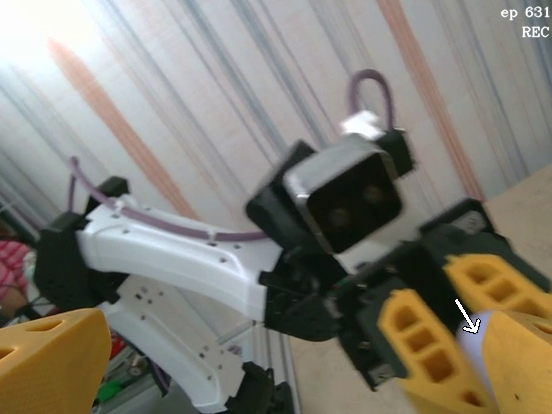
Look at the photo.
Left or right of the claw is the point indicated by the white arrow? right
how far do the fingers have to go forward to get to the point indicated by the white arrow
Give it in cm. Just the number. 1.9
